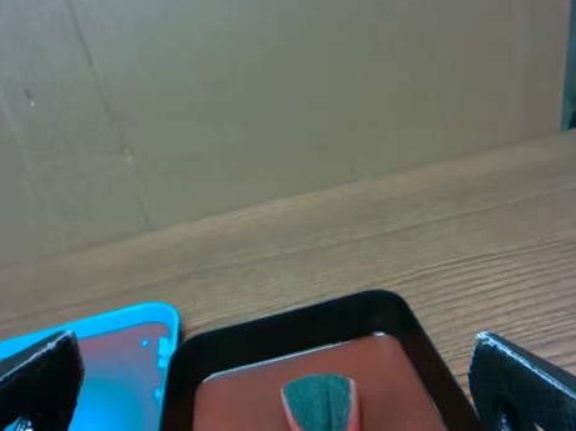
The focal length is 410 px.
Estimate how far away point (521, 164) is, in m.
0.56
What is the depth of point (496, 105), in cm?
60.7
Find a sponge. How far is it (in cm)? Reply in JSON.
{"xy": [320, 395], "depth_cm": 26.7}
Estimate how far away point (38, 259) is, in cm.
63.9
